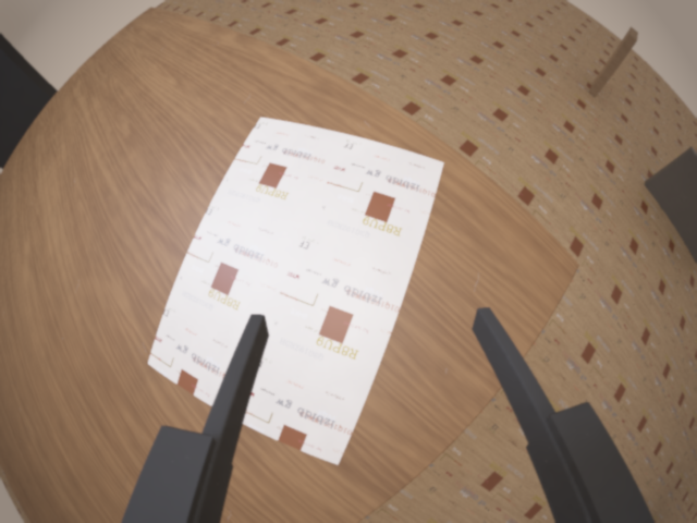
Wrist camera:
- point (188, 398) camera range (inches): 8.9
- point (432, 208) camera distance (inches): 10.1
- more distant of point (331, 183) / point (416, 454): point (331, 183)
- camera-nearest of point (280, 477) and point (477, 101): point (280, 477)
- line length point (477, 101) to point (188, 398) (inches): 68.1
